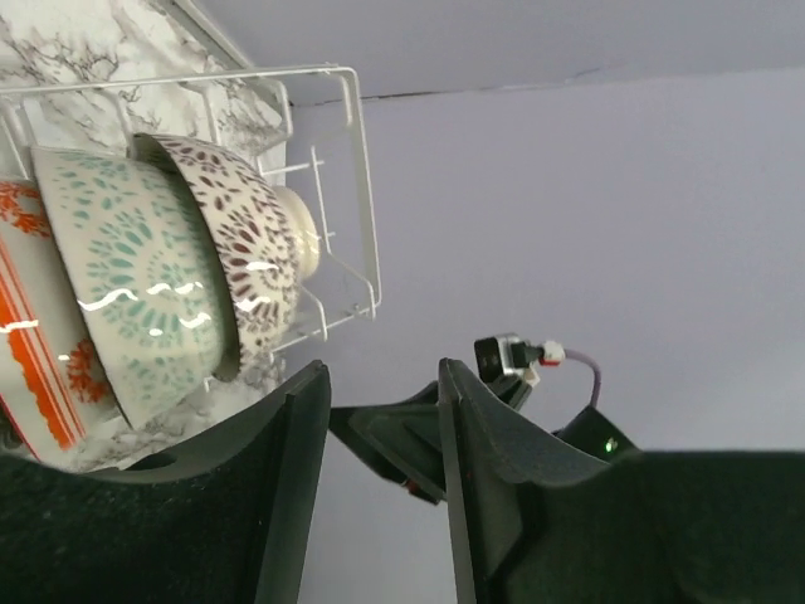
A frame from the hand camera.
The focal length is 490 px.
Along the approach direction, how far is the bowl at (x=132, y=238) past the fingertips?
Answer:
That'd be 4.0 centimeters.
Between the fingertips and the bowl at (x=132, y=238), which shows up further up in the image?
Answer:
In the image, the bowl at (x=132, y=238) appears further up.
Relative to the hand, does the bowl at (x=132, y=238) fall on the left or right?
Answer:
Left!
